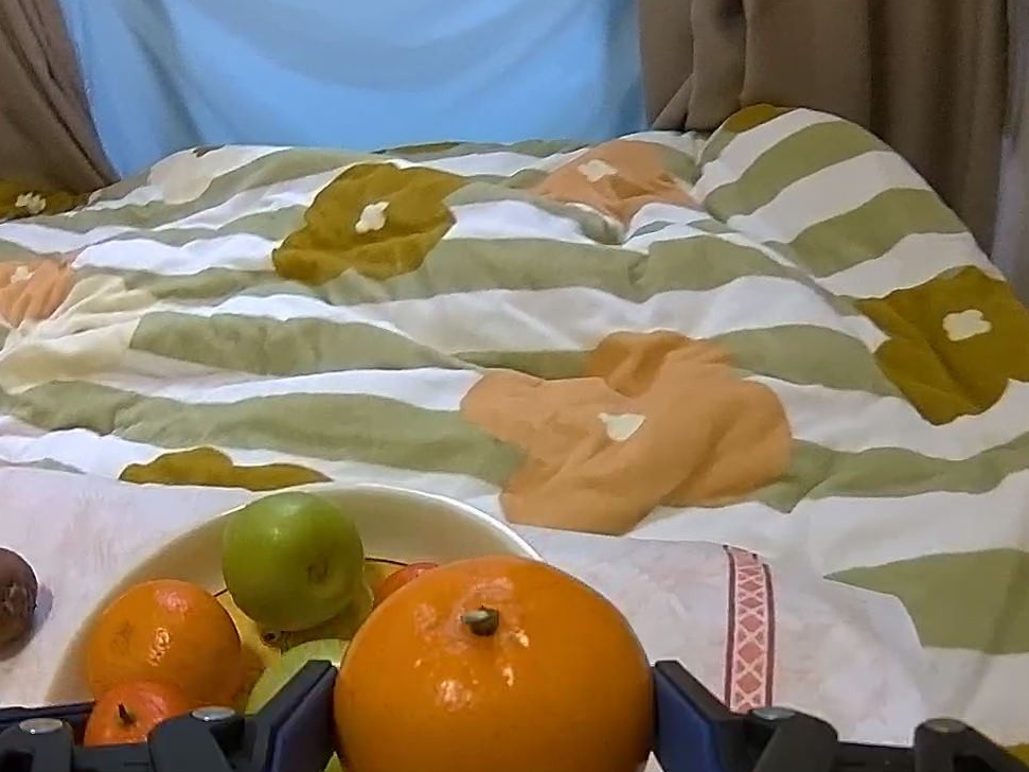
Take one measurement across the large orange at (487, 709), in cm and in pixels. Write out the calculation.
Physical size ≈ 5.1 cm
Opposite edges: (334, 721), (653, 698)
Apparent size = √((653 − 334)² + (721 − 698)²) = 320 px
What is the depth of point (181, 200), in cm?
118.0
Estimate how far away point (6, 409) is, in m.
0.848
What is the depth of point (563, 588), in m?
0.130
